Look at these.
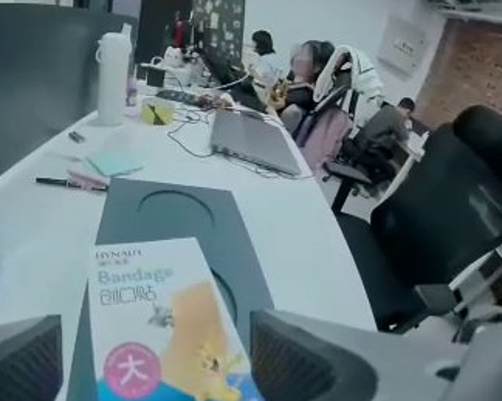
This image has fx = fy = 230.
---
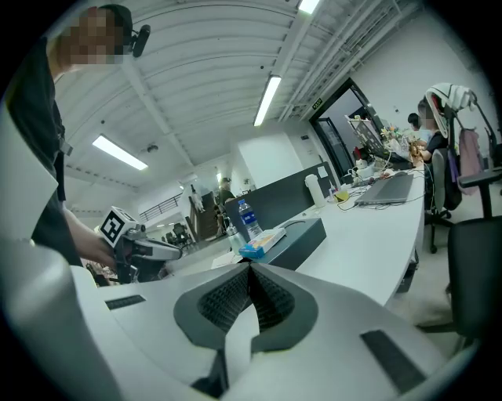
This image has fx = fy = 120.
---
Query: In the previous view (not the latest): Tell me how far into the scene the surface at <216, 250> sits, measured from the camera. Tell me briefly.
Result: The camera is 21.0 centimeters from the surface at <216, 250>.
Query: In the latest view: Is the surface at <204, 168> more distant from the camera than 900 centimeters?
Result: no
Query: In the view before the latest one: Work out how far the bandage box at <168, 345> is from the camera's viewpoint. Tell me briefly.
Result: 11.2 centimeters, roughly.
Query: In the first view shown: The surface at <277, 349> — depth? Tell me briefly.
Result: Estimated at 7.3 centimeters.
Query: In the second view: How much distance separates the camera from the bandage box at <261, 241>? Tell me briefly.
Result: Roughly 32.8 centimeters.
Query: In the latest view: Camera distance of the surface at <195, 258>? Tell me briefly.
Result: The camera is 329.1 centimeters from the surface at <195, 258>.
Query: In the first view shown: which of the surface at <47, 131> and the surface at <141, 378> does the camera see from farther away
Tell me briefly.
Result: That would be the surface at <47, 131>.
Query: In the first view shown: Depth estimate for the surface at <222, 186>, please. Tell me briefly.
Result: The depth is 42.2 centimeters.
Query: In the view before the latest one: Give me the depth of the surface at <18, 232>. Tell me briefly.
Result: Roughly 18.1 centimeters from the viewpoint.
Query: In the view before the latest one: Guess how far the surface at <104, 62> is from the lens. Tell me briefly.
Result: 37.4 centimeters from the camera.
